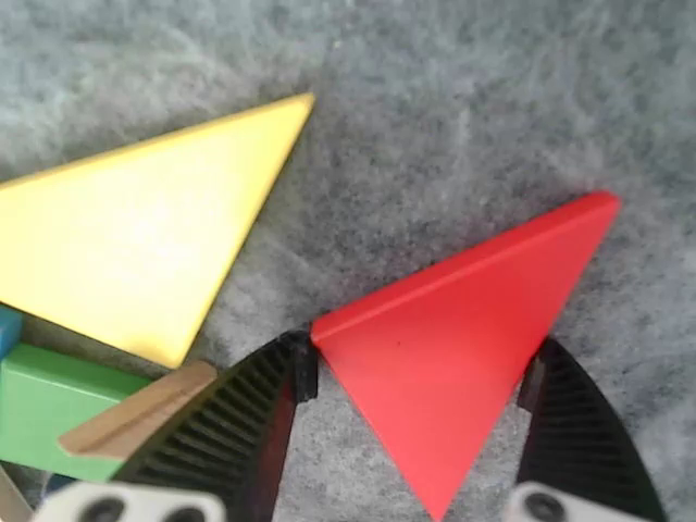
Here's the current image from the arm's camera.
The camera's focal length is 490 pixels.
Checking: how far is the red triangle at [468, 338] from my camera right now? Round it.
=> 11 centimeters.
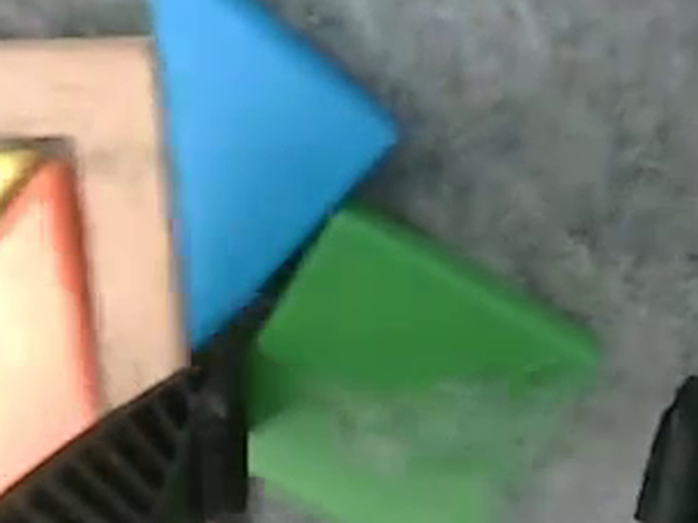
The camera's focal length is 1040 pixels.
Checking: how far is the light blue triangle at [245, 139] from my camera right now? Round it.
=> 11 centimeters.
